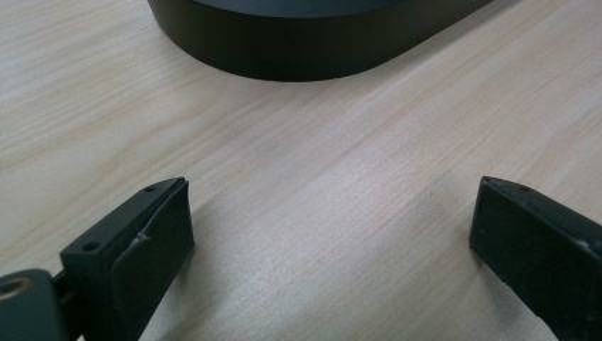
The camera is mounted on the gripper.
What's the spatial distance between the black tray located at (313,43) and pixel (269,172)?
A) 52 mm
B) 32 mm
A
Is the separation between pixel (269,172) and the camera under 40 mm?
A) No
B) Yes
A
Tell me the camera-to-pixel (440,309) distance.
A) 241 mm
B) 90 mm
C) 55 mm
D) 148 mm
B
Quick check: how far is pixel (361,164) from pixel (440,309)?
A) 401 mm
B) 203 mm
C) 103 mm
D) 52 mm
D
